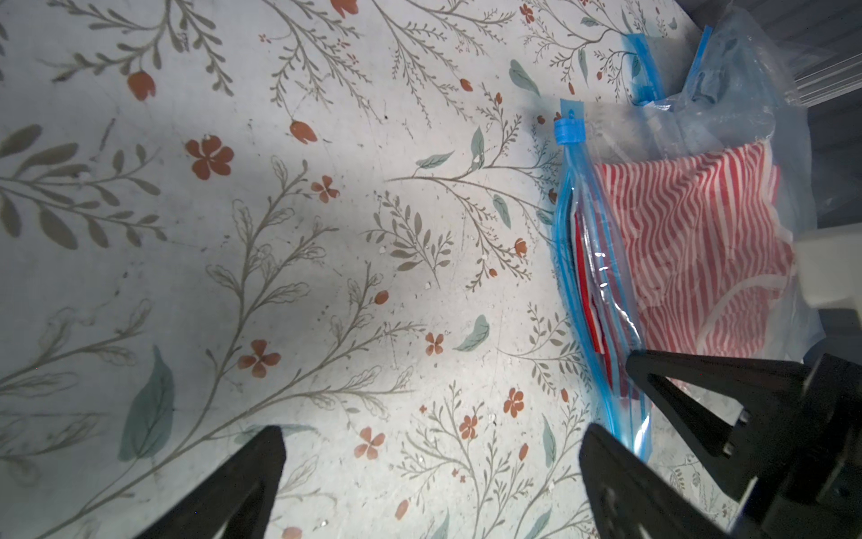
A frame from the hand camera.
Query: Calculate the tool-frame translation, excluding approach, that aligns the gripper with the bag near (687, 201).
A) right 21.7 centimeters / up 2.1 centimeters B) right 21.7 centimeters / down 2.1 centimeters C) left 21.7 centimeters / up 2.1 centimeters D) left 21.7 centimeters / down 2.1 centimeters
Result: A)
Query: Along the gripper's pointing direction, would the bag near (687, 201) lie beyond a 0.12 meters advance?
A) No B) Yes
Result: B)
